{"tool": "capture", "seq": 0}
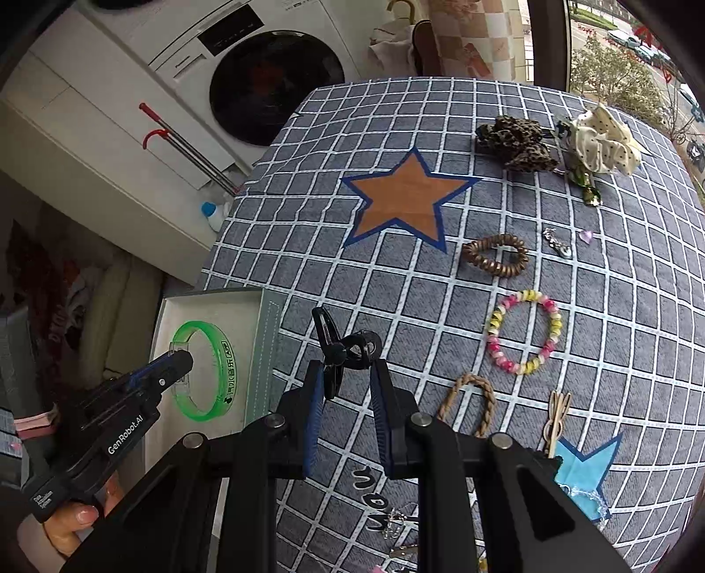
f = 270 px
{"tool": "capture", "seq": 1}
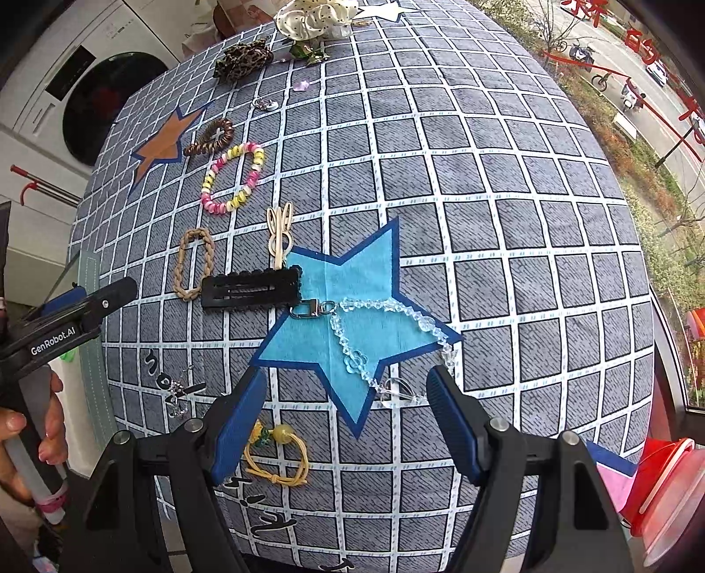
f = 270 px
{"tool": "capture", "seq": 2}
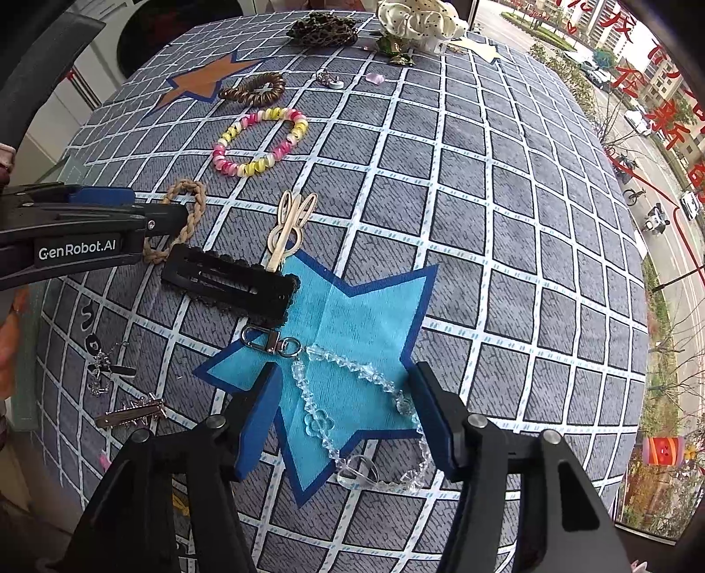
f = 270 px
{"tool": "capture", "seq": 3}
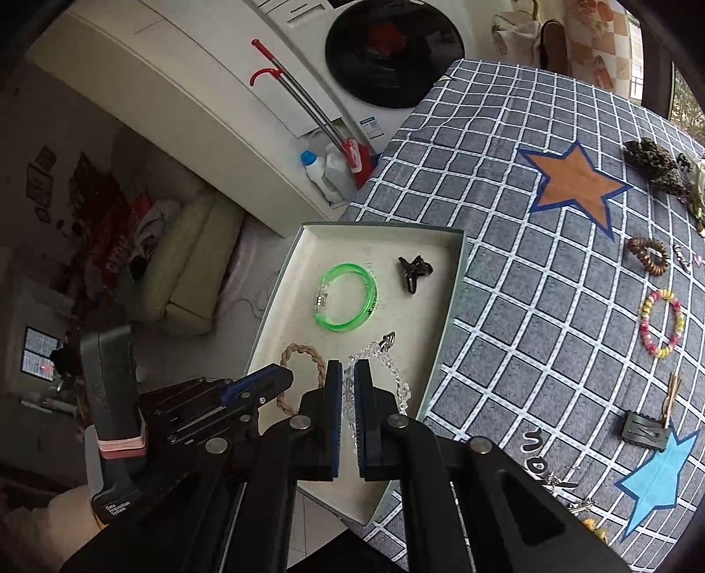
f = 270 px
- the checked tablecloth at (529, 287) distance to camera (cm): 21.4
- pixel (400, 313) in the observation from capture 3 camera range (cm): 27.0
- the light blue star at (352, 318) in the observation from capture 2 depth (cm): 13.2
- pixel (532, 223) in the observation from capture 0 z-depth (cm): 21.1
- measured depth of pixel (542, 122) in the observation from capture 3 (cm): 24.5
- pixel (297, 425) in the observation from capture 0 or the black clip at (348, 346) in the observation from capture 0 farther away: black clip at (348, 346) in the observation from capture 0
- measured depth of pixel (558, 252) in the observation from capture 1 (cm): 14.5
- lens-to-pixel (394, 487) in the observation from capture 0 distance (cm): 18.5
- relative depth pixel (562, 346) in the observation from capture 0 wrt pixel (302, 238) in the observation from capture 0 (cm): -14.2
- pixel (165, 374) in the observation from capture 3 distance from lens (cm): 149.9
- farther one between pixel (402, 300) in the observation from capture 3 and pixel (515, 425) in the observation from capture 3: pixel (402, 300) in the observation from capture 3
